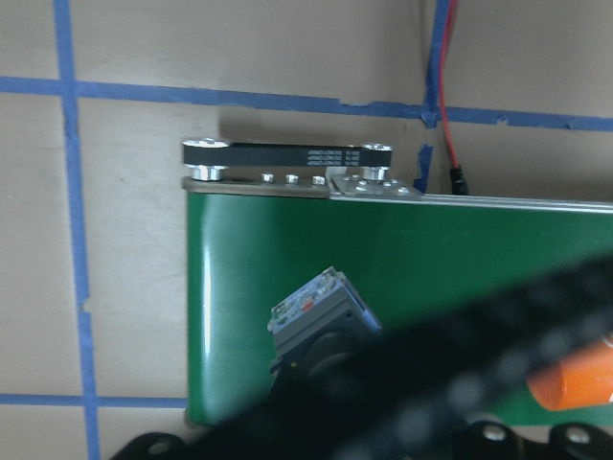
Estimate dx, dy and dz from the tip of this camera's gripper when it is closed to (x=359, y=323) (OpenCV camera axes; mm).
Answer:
(7, -21, 14)

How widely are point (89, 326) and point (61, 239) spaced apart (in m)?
0.070

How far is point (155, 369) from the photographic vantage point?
35.0 cm

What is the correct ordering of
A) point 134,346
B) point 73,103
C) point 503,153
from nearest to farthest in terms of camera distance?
point 73,103
point 503,153
point 134,346

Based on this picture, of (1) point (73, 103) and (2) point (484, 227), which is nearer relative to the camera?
(2) point (484, 227)

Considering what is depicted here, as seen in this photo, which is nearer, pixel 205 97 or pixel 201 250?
pixel 201 250

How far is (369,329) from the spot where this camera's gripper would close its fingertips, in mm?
26

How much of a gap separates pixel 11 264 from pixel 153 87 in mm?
165

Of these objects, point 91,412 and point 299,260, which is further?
point 91,412

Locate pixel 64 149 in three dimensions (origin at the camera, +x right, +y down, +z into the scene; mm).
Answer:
(-164, -55, 298)

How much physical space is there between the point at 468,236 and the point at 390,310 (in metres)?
0.063

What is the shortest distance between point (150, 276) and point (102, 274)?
3.4 cm

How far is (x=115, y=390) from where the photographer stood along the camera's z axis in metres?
0.353

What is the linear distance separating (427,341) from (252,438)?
2.47 inches

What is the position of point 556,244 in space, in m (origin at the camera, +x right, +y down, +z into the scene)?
(0.146, 0.008, 0.262)

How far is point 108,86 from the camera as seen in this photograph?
288 millimetres

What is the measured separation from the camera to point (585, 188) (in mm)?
330

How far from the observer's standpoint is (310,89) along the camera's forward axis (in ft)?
0.973

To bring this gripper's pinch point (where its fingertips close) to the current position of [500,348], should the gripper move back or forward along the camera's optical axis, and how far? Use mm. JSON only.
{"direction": "back", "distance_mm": 21}

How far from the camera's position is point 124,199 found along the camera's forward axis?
0.310m

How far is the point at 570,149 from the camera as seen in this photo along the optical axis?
32.1 cm

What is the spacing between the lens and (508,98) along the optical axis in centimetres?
30.7

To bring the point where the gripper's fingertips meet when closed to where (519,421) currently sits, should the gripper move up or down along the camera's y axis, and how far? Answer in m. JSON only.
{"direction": "down", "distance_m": 0.068}

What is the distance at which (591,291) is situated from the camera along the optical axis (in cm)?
16.1

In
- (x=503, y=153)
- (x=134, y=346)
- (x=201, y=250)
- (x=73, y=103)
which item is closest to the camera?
(x=201, y=250)

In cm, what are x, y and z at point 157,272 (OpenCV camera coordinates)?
(-11.1, 3.0, 32.7)

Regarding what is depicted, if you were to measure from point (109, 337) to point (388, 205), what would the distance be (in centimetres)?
23.7
